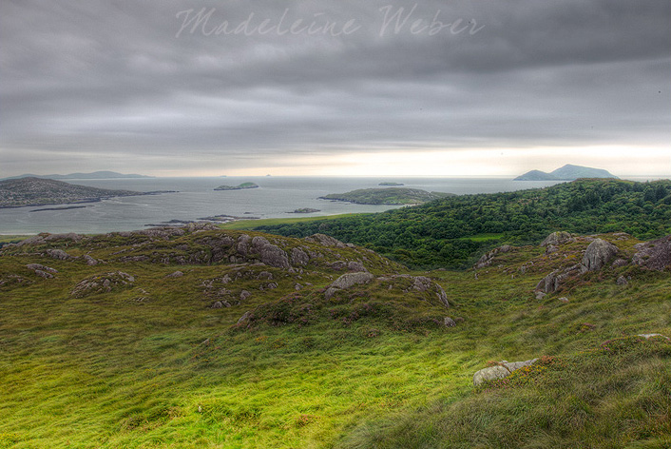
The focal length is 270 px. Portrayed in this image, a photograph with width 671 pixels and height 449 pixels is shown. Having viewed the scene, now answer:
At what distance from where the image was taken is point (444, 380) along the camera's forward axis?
16406mm

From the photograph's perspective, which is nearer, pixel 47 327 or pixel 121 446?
pixel 121 446

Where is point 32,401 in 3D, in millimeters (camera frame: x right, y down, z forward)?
(-23335, 13664, 20531)

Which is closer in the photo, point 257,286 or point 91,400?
point 91,400

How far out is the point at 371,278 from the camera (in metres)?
40.7

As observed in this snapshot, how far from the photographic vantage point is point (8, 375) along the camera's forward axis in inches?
1006

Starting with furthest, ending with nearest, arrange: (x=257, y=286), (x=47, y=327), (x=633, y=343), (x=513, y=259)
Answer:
(x=513, y=259), (x=257, y=286), (x=47, y=327), (x=633, y=343)

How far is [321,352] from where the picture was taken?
25219mm

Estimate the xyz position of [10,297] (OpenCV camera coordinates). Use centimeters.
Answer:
(-6032, 1351, 4950)

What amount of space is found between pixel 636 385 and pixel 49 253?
109 m

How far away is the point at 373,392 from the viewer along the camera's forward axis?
653 inches

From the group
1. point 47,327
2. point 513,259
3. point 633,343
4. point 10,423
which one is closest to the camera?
point 633,343

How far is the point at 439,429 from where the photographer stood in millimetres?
9867

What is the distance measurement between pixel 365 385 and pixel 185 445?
10.4 m

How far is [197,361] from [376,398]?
19.9m

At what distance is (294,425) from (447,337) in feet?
59.9

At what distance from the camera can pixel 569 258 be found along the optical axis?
5097 centimetres

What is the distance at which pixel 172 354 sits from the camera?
97.7ft

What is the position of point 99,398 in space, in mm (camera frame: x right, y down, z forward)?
(-18248, 13402, 20578)

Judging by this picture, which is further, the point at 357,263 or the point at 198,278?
the point at 357,263

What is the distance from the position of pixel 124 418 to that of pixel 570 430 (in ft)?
76.5

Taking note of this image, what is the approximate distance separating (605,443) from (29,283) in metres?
86.3

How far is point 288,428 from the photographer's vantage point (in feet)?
45.1
